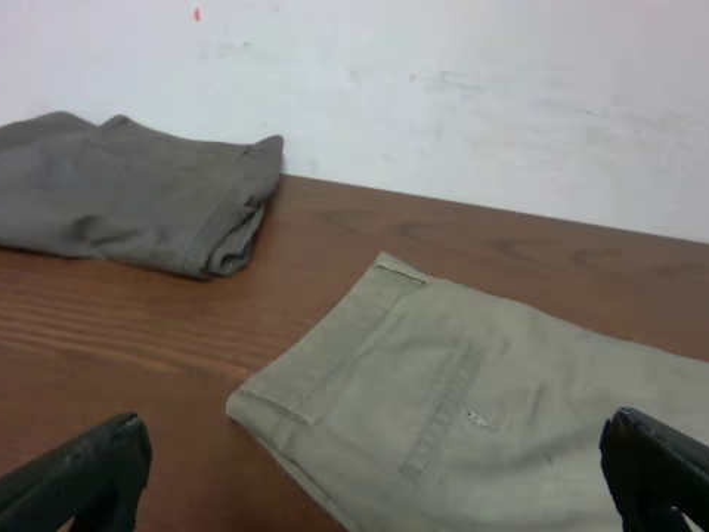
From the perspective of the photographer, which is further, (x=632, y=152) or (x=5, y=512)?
(x=632, y=152)

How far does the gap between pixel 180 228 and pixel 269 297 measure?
0.090m

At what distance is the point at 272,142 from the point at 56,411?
1.209 ft

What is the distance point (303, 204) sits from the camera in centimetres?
54.1

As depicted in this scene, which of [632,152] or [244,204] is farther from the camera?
[632,152]

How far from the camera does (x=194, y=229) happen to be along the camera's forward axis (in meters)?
0.392

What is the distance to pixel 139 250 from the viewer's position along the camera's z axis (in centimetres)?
38.1

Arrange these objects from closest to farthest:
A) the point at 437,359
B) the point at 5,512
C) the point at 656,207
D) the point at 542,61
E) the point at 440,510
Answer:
the point at 5,512
the point at 440,510
the point at 437,359
the point at 542,61
the point at 656,207

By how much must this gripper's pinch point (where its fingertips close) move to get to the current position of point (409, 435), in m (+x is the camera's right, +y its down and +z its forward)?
(0.031, 0.071, 0.200)

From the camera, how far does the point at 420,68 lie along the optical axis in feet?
1.729

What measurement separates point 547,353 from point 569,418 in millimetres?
66

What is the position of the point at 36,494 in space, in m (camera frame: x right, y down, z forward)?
(-0.044, 0.031, 0.067)

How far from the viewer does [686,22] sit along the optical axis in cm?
48.5

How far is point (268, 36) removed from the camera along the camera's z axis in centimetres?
52.2

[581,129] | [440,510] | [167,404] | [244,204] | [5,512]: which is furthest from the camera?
[581,129]

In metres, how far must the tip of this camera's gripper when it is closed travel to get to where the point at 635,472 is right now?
0.048

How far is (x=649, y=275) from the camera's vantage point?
52.1 centimetres

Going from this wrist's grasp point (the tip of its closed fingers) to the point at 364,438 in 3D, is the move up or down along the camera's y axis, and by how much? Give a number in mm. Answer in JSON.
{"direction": "down", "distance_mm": 70}

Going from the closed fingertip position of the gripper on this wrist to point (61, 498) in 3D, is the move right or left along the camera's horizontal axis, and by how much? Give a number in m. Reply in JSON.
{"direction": "left", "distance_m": 0.047}

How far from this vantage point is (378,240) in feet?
1.633

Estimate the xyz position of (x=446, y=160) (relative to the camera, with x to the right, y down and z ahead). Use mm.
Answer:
(113, -128, 580)

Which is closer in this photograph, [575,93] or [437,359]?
[437,359]

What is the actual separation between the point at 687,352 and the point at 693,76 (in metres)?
0.315

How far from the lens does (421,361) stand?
35.3cm

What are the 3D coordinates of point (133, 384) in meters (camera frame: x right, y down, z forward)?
(-0.136, 0.073, 0.301)

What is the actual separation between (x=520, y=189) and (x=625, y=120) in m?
0.140

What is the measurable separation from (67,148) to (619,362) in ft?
1.750
